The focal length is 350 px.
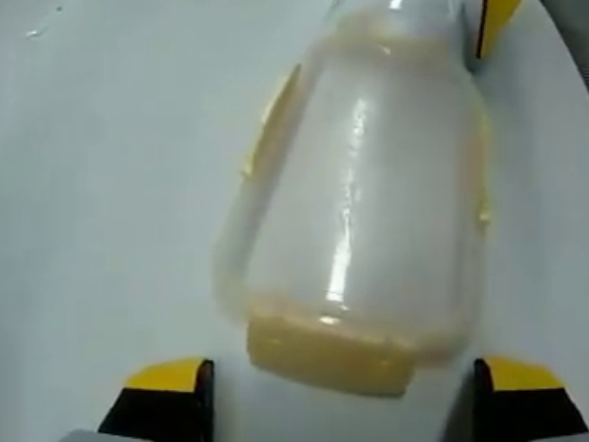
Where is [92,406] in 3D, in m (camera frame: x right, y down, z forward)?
(-0.097, 0.085, 0.128)

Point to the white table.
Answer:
[54, 127]

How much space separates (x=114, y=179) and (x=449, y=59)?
0.748ft

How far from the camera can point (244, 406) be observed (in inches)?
4.94

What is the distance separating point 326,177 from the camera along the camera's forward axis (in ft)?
0.558

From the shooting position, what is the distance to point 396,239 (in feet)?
0.497

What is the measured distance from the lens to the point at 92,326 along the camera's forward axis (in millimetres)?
146

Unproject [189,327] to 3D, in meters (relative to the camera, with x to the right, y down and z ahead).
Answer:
(-0.046, 0.045, 0.142)

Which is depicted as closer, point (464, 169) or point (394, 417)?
point (394, 417)

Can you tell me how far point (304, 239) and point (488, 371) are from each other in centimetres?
9.3

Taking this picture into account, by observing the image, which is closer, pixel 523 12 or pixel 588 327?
pixel 588 327

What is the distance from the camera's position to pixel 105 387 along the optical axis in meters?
0.132

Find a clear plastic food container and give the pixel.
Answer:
[362,194]

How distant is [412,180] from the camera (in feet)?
0.540

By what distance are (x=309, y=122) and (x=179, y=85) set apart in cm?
9.7

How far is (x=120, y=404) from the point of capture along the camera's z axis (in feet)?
0.265

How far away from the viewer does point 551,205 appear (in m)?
0.150

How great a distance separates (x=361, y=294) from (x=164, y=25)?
0.890 feet
